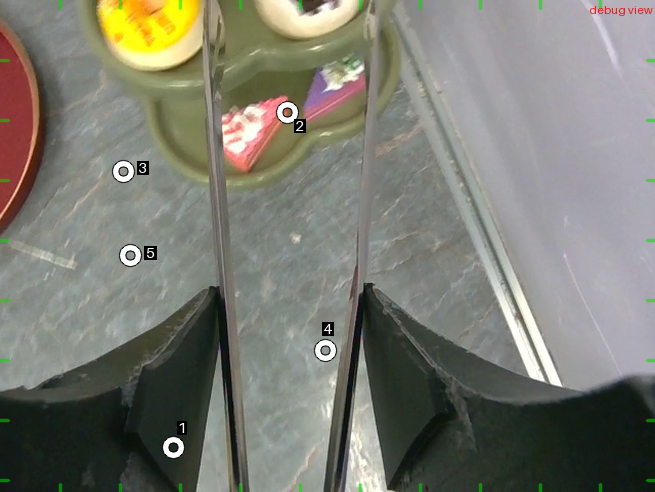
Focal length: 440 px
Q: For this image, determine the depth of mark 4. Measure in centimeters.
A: Approximately 38.2 centimetres.
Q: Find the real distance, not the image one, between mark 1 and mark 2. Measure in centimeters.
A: approx 35.3 centimetres
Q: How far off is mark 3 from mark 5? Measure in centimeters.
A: The distance is about 8.1 centimetres.
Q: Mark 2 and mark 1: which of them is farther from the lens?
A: Probably mark 2.
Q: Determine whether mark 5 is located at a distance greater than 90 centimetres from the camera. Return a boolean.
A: False
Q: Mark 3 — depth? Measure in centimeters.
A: Maybe 40.1 centimetres.
